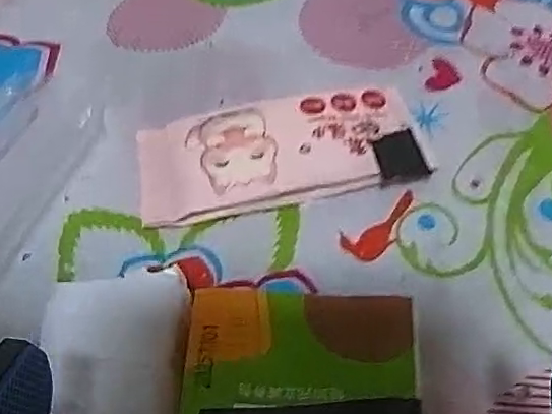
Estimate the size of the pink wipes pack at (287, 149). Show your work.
True span ≈ 9.0 cm
Endpoints: (140, 179), (410, 125)
Apparent span = sqrt((410 - 140)^2 + (179 - 125)^2) = 275 px
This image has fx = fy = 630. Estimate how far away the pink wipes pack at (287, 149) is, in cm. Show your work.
Depth = focal length * true span / apparent span = 630 * 9.0 / 275 = 20.6 cm
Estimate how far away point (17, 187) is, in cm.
20.1
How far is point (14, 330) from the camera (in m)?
0.17
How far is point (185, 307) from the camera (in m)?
0.15
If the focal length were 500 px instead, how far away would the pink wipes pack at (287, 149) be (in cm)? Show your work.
Depth = focal length * true span / apparent span = 500 * 9.0 / 275 = 16.4 cm
